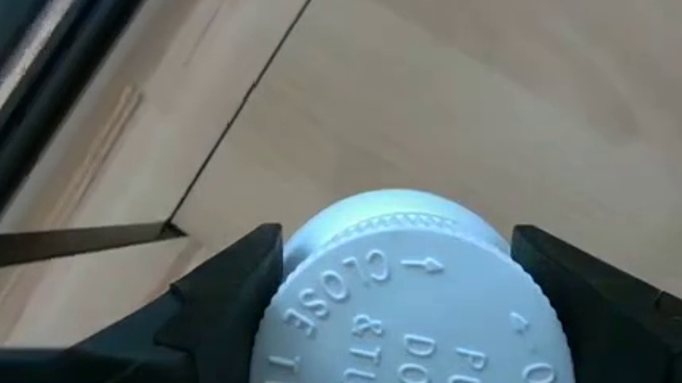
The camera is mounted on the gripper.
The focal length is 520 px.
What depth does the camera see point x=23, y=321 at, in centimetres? 26.5 centimetres.
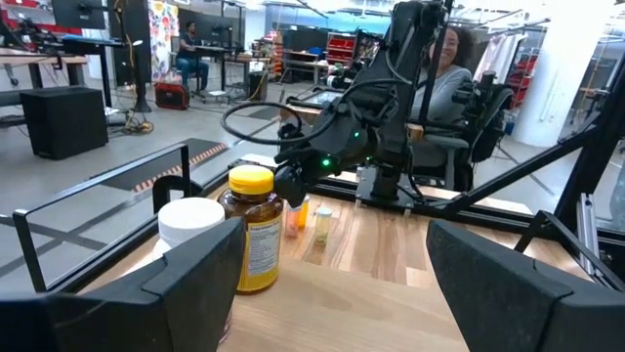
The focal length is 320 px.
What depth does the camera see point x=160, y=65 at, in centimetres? 497.6 centimetres.
